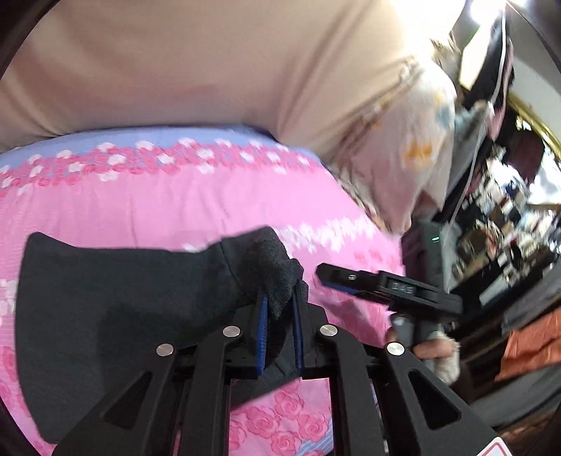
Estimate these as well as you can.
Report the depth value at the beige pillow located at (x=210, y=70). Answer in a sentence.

The beige pillow located at (x=210, y=70) is at a depth of 13.3in.

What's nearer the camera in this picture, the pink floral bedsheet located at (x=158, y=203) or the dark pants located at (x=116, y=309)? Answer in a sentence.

Between the pink floral bedsheet located at (x=158, y=203) and the dark pants located at (x=116, y=309), the one more in the foreground is the dark pants.

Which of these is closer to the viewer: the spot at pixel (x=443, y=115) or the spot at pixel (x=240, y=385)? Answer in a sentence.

Looking at the spot at pixel (x=443, y=115) and the spot at pixel (x=240, y=385), what sits nearer the lens is the spot at pixel (x=240, y=385).

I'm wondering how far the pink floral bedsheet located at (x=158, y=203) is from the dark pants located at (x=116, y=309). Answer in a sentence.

The distance separating the dark pants located at (x=116, y=309) and the pink floral bedsheet located at (x=158, y=203) is roughly 7.4in.

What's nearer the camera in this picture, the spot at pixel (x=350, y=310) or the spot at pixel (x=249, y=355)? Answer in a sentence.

From the camera's viewpoint, the closer of the spot at pixel (x=350, y=310) and the spot at pixel (x=249, y=355) is the spot at pixel (x=249, y=355).

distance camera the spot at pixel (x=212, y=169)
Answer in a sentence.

Measured from the camera, the spot at pixel (x=212, y=169) is 16.2in away.

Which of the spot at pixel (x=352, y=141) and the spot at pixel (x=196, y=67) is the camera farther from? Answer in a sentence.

Of the spot at pixel (x=352, y=141) and the spot at pixel (x=196, y=67), the camera is farther from the spot at pixel (x=352, y=141).

